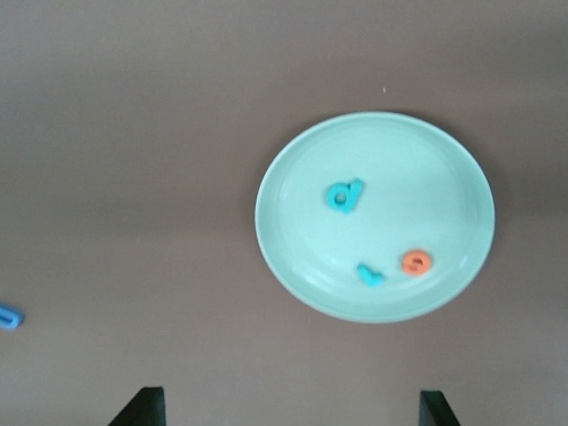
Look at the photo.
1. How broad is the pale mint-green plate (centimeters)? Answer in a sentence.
I'd put it at 19.5 cm.
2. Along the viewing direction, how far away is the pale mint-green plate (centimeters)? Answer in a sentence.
The camera is 37.1 cm from the pale mint-green plate.
